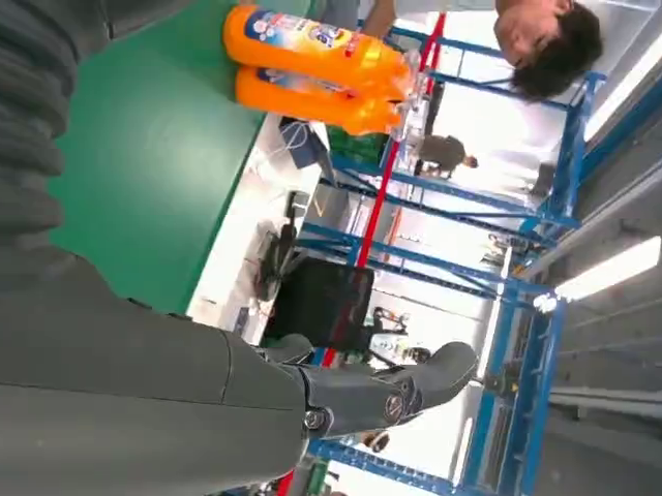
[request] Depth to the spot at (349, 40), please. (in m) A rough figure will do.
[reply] Roughly 0.63 meters.
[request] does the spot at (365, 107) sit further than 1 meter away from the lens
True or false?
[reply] False
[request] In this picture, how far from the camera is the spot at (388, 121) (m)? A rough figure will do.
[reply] 0.72 meters.
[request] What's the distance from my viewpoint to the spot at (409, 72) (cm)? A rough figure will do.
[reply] Close to 66 centimeters.
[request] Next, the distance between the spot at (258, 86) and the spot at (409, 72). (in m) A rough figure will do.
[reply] Just about 0.25 meters.
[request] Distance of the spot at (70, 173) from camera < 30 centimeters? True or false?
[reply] False
